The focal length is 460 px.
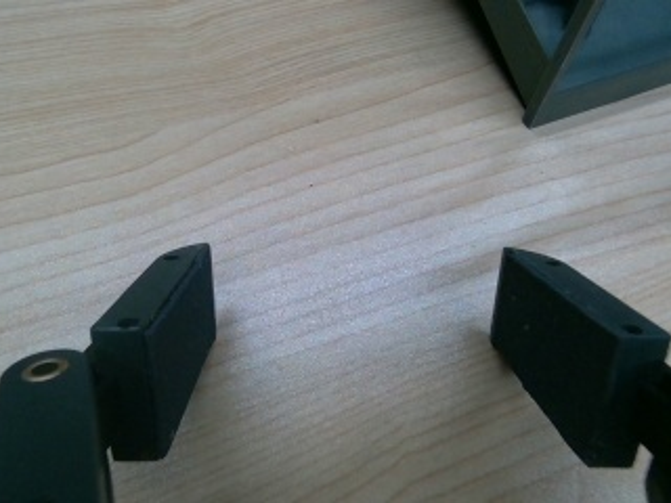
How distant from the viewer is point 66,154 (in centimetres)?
13.1

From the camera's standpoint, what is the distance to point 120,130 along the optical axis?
137 mm

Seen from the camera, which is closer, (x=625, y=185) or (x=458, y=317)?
(x=458, y=317)

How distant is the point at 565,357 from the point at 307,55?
127 millimetres

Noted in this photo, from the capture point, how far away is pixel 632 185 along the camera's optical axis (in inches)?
5.37

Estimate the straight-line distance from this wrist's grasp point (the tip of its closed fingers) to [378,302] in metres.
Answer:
0.009

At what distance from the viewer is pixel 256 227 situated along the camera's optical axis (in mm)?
123

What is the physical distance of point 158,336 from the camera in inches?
2.54

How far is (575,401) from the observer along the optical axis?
72 mm

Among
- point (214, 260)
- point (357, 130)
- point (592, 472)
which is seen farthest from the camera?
point (357, 130)

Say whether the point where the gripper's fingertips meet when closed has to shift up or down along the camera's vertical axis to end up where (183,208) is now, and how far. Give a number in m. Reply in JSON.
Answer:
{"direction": "up", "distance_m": 0.020}

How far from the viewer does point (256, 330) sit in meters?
0.109

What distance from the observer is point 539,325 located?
0.081m

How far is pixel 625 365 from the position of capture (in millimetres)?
65

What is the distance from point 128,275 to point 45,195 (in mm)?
38

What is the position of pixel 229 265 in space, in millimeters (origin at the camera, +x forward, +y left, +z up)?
(117, 28, -4)

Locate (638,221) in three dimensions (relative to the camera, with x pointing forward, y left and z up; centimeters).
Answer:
(13.0, -8.4, 0.8)

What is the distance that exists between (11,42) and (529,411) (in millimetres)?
199

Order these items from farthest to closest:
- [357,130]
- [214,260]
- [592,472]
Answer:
[357,130] > [214,260] > [592,472]

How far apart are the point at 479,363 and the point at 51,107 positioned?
147 millimetres

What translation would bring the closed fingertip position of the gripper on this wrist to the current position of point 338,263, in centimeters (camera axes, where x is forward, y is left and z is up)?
(0.5, 0.3, 0.5)

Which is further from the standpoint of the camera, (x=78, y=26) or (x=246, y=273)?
(x=78, y=26)

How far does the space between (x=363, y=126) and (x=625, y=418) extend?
0.103 m

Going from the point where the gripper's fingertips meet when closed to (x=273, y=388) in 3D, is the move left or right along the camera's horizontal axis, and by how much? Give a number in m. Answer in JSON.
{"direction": "left", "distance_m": 0.017}

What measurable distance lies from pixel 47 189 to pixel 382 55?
11.6 cm

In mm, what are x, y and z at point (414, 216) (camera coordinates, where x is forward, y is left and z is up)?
(127, -21, 10)

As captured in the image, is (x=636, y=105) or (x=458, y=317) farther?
(x=636, y=105)
